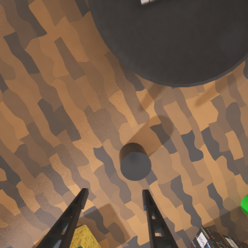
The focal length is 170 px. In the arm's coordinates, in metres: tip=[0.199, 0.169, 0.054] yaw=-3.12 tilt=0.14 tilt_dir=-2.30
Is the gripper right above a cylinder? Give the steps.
Cylinder: at (134, 162)
Spot straight below the gripper: (114, 161)
Offset right in the image ≈ 0.021 m
Offset up in the image ≈ 0.014 m
Image right, in the arm's axes = (cos(yaw), sin(yaw)) = (cos(-3.12), sin(-3.12)) = (-1.000, -0.022)
Image up, in the arm's axes = (-sin(yaw), cos(yaw)) = (0.022, -1.000)
Move = offset right · image right + offset up · image up = 0.021 · (-1.000, -0.022) + 0.014 · (0.022, -1.000) = (-0.021, -0.014) m
Target = tip + move = (0.199, 0.169) + (-0.021, -0.014) = (0.178, 0.155) m
Distance to move = √((-0.021)² + (-0.014)²) = 0.025 m
Lined up (within 0.02 m)? 0.025 ≥ 0.02, so no
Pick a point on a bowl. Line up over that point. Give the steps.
Bowl: at (182, 36)
Spot straight below the gripper: (114, 161)
Offset right in the image ≈ 0.076 m
Offset up in the image ≈ 0.152 m
Image right, in the arm's axes = (cos(yaw), sin(yaw)) = (cos(-3.12), sin(-3.12)) = (-1.000, -0.022)
Image up, in the arm's axes = (-sin(yaw), cos(yaw)) = (0.022, -1.000)
Move = offset right · image right + offset up · image up = 0.076 · (-1.000, -0.022) + 0.152 · (0.022, -1.000) = (-0.073, -0.154) m
Target = tip + move = (0.199, 0.169) + (-0.073, -0.154) = (0.126, 0.015) m
Distance to move = √((-0.073)² + (-0.154)²) = 0.170 m
Lined up before moving (within 0.02 m)? 0.170 ≥ 0.02, so no
